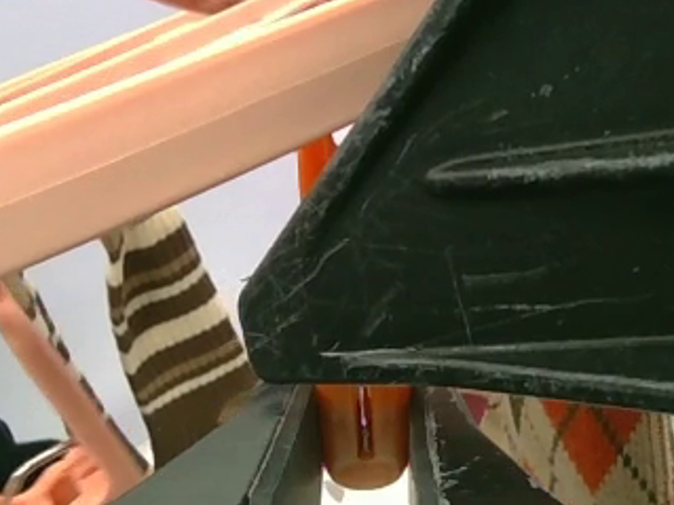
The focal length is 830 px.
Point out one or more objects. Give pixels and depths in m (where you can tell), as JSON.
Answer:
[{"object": "argyle sock", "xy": [601, 463]}, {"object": "orange clip peg", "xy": [364, 432], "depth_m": 0.122}]

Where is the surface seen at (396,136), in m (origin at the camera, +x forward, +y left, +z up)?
(0.089, -0.007, 0.013)

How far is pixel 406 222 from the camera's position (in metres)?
0.091

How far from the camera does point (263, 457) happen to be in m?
0.095

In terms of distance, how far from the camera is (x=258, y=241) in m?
0.796

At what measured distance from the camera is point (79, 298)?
0.662 m

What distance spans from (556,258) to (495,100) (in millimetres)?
17

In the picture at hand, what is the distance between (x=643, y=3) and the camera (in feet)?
0.238

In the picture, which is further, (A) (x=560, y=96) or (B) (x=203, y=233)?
(B) (x=203, y=233)

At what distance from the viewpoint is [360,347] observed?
3.89 inches

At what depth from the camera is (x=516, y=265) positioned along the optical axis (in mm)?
86

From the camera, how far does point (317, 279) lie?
9.9 cm

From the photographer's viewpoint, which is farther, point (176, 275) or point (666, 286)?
point (176, 275)

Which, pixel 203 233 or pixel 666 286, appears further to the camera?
pixel 203 233

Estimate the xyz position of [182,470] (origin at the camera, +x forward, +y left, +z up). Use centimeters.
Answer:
(9.3, 1.7, -2.4)

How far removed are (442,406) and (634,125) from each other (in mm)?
51
